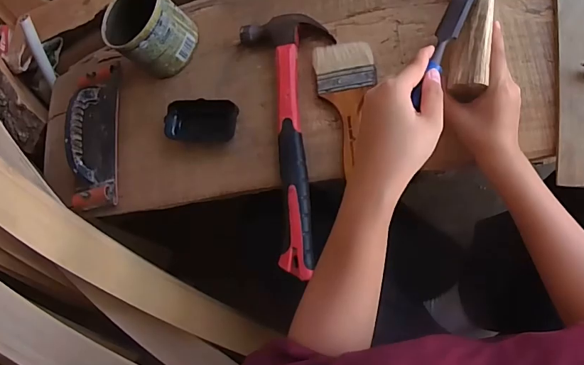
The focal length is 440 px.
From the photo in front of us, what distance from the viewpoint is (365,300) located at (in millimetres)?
392

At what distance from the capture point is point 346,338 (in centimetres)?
38.2

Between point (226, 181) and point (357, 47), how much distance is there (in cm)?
23.6

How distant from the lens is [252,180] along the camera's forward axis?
0.552 metres

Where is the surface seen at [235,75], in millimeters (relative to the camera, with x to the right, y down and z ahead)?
(-84, -143, 592)

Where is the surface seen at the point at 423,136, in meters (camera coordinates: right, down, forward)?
(0.111, -0.039, 0.360)

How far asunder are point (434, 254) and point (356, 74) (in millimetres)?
325

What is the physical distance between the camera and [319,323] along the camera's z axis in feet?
1.279

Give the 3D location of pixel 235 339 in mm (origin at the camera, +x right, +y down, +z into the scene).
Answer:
(-112, 266, 724)

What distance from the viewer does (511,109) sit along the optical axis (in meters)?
0.404

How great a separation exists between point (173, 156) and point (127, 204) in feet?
0.340

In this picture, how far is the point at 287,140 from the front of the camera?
52.5 cm

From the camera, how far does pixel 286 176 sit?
0.517m

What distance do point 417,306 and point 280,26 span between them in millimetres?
448

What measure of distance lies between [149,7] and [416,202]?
20.96 inches

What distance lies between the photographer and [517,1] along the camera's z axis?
468 mm

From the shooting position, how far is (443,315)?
607 millimetres
